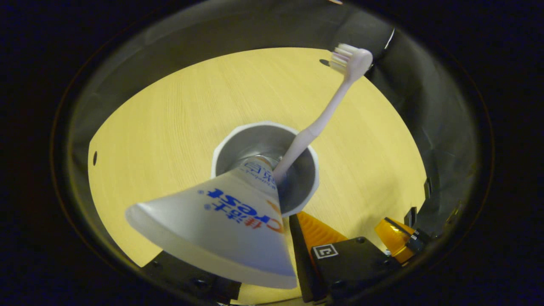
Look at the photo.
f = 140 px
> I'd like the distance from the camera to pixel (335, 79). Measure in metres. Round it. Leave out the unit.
0.32
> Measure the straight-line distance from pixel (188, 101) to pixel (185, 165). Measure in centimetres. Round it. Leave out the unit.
18
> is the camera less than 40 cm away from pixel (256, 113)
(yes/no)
yes
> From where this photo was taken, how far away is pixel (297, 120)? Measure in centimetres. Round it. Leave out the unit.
27
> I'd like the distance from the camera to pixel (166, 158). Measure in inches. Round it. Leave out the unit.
8
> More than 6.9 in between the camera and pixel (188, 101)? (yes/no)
yes
